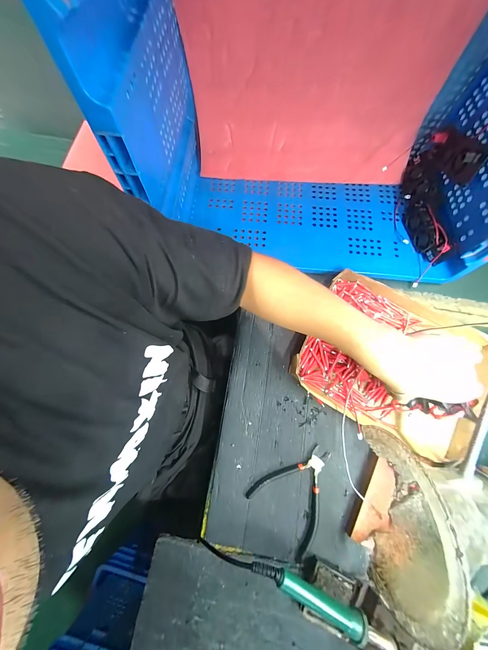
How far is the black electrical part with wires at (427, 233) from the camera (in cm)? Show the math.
Edge pixels: (407, 205), (442, 259)
Actual span across the view ≈ 12.5 cm
Span in pixels = √((442 − 407)² + (259 − 205)²) = 64 px
Focal length ≈ 240 px
Depth = focal length × actual span / span in pixels = 240 × 12.5 / 64 = 46.9 cm
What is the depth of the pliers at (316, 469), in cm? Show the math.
Edge pixels: (248, 499), (317, 445)
Actual span across the view ≈ 14.6 cm
Span in pixels = √((317 − 248)² + (499 − 445)²) = 88 px
Depth = focal length × actual span / span in pixels = 240 × 14.6 / 88 = 39.8 cm
